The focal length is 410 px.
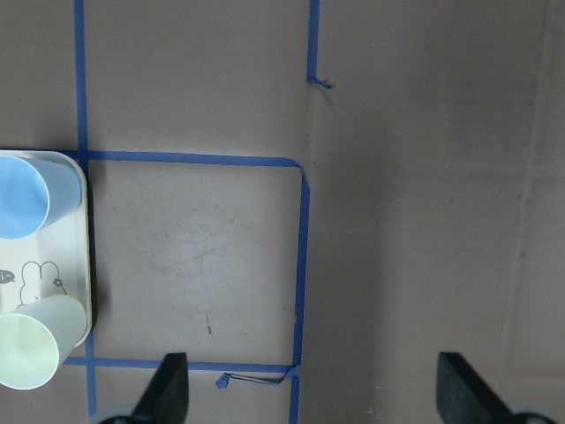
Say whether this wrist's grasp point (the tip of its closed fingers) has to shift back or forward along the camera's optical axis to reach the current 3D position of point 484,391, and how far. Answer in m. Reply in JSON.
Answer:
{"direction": "back", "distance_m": 0.043}

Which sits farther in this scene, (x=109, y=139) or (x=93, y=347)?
(x=93, y=347)

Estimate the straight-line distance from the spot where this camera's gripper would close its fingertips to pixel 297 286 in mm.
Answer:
302

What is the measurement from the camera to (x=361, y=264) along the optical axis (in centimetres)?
45.7

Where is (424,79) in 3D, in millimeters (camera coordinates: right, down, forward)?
(144, -138, 425)

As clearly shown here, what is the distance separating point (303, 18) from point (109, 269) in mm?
343

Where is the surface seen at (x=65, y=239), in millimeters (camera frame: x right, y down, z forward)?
(-245, 32, 453)

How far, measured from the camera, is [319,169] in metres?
0.440

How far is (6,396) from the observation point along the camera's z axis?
0.487 m

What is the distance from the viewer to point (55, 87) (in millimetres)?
427

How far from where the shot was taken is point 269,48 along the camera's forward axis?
0.420 meters

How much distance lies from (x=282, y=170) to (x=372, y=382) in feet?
0.883

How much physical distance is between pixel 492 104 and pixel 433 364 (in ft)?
0.980

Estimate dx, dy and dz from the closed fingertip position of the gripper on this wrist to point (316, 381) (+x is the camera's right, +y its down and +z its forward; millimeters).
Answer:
(24, 141, 320)

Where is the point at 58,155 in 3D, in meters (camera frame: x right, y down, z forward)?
(-0.244, -0.060, 0.436)

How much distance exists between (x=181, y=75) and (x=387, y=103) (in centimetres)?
21.7

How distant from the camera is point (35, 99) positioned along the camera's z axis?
429 mm

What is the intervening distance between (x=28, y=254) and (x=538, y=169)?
57.1 cm

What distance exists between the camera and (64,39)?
41.8cm

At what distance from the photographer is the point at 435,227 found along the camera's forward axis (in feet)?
1.479

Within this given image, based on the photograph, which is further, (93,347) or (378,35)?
(93,347)

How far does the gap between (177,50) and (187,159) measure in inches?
4.38

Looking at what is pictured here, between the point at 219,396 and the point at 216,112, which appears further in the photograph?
the point at 219,396

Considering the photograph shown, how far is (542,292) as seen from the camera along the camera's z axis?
0.463m

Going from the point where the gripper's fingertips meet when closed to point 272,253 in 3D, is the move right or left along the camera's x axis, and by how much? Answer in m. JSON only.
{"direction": "left", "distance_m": 0.027}
